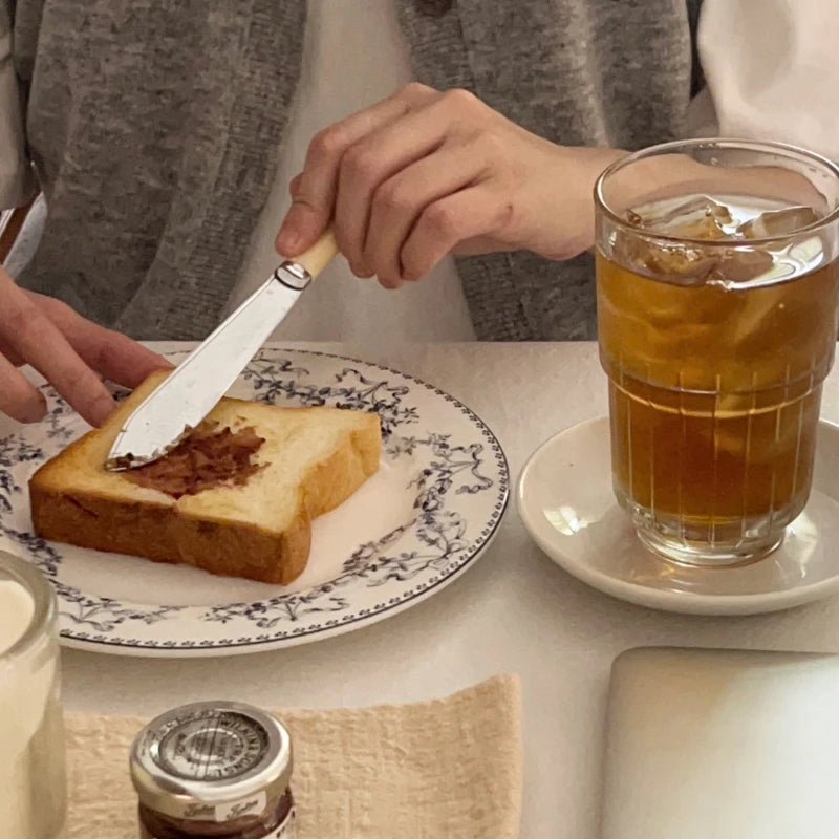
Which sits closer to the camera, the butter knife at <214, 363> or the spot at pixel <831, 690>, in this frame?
the spot at pixel <831, 690>
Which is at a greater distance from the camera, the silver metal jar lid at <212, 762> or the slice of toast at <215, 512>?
the slice of toast
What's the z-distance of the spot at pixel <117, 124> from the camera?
41.9 in
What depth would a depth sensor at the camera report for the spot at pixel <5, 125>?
43.0 in
